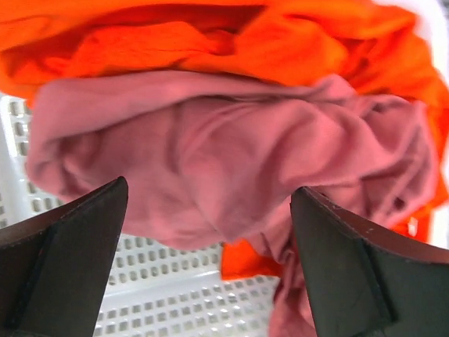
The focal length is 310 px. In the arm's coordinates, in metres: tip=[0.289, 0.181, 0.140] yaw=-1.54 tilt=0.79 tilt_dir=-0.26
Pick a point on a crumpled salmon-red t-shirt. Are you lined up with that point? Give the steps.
Crumpled salmon-red t-shirt: pixel (229, 158)
Where the gripper would land if lowered straight down: (208, 188)
Gap right in the image ≈ 0.009 m
Gap up in the image ≈ 0.015 m
Image right, in the arm's axes = (cos(yaw), sin(yaw)) = (cos(-1.54), sin(-1.54)) = (0.031, -1.000)
Image up, in the arm's axes = (-sin(yaw), cos(yaw)) = (1.000, 0.031)
Move = gap right × image right + gap up × image up = 0.009 × (0.031, -1.000) + 0.015 × (1.000, 0.031) = (0.015, -0.009) m
New position = tip + move = (0.289, 0.181) + (0.015, -0.009) = (0.304, 0.172) m
Distance to move = √(0.015² + (-0.009)²) = 0.017 m
Lined up (within 0.02 m)? 0.017 < 0.02, so yes
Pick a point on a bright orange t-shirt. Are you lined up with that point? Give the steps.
Bright orange t-shirt: pixel (206, 32)
Where the gripper would land if lowered straight down: (208, 188)
Gap right in the image ≈ 0.003 m
Gap up in the image ≈ 0.077 m
Image right, in the arm's axes = (cos(yaw), sin(yaw)) = (cos(-1.54), sin(-1.54)) = (0.031, -1.000)
Image up, in the arm's axes = (-sin(yaw), cos(yaw)) = (1.000, 0.031)
Move = gap right × image right + gap up × image up = 0.003 × (0.031, -1.000) + 0.077 × (1.000, 0.031) = (0.077, -0.001) m
New position = tip + move = (0.289, 0.181) + (0.077, -0.001) = (0.366, 0.180) m
Distance to move = √(0.077² + (-0.001)²) = 0.077 m
Lined up (within 0.02 m)? 0.077 ≥ 0.02, so no
